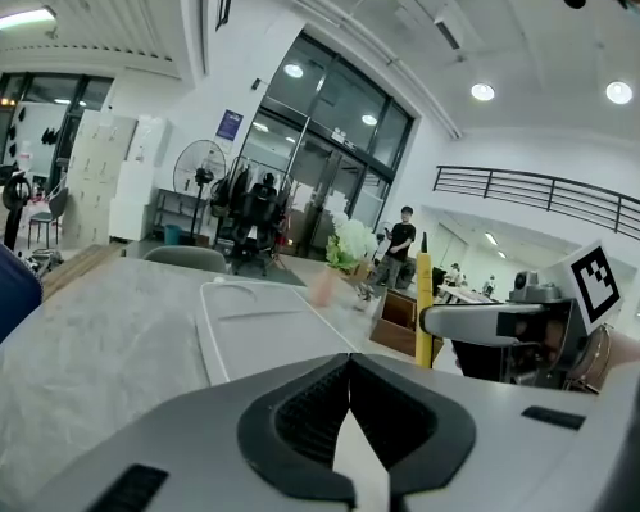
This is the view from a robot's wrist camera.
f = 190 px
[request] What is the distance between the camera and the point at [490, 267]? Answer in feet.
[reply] 14.7
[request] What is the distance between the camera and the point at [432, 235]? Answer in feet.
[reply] 17.8
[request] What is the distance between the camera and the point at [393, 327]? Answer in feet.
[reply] 1.6
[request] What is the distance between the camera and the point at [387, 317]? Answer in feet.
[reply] 1.9
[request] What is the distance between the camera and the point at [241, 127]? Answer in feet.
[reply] 9.1
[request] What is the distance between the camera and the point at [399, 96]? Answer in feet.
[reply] 12.1
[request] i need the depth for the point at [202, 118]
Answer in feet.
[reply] 7.9
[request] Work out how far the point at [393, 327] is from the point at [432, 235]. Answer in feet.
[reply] 19.8
